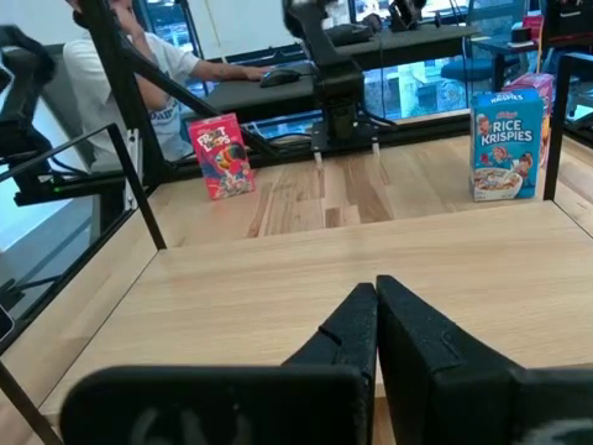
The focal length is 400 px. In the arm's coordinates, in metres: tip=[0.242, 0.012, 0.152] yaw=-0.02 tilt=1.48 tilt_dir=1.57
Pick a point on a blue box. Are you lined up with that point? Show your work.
Blue box: pixel (507, 113)
Spot straight below the gripper: below the picture
Offset right in the picture ≈ 0.174 m
Offset up in the picture ≈ 0.371 m
Picture right, in the arm's axes = (cos(yaw), sin(yaw)) = (cos(-0.02), sin(-0.02)) = (1.000, -0.020)
Picture up, in the arm's axes = (-sin(yaw), cos(yaw)) = (0.020, 1.000)
Move = offset right * picture right + offset up * picture up = 0.174 * (1.000, -0.020) + 0.371 * (0.020, 1.000) = (0.181, 0.368) m
Target = tip + move = (0.242, 0.012) + (0.181, 0.368) = (0.423, 0.380) m
Distance to move = sqrt(0.181^2 + 0.368^2) = 0.410 m
Lined up (within 0.02 m)? 0.410 >= 0.02, so no
